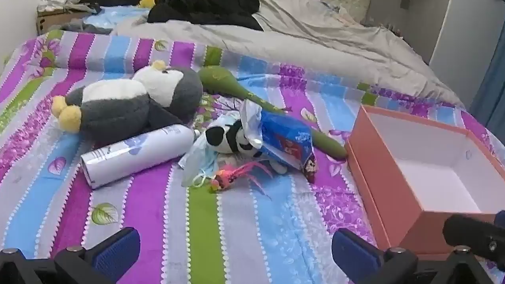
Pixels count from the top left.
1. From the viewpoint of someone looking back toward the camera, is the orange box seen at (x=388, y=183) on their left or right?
Left
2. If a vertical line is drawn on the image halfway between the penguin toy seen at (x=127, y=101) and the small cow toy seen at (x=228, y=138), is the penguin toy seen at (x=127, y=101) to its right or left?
Left
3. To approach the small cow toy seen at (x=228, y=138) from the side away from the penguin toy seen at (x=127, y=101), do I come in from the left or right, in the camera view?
Right
